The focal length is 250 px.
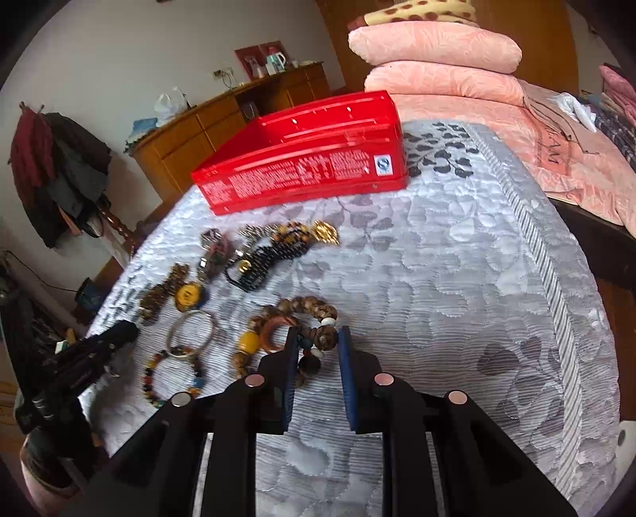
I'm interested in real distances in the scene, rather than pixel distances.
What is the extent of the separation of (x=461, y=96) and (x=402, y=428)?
97.4 cm

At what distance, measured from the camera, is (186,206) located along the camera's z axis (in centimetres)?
36.6

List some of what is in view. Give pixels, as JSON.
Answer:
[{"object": "wooden bead bracelet", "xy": [296, 314]}]

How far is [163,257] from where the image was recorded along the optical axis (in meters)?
0.278

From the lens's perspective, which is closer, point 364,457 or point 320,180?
point 364,457

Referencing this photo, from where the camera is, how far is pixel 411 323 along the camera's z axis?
0.135 meters

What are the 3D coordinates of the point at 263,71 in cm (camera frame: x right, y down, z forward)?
(-51.2, -185.9, 167.4)

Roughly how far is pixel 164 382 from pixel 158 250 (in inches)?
8.49

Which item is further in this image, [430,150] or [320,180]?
[430,150]

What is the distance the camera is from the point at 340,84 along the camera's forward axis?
10.191 feet

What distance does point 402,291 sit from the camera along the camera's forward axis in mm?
151

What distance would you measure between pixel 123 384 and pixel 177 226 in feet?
0.798

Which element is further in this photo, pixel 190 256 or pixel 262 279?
pixel 190 256

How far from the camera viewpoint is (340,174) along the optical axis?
22.1cm

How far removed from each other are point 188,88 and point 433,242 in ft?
7.735

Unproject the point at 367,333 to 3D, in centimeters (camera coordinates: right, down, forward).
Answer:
(2.9, 3.7, 14.0)

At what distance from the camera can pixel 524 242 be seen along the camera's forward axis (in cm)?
14.0

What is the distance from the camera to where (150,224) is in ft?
4.542
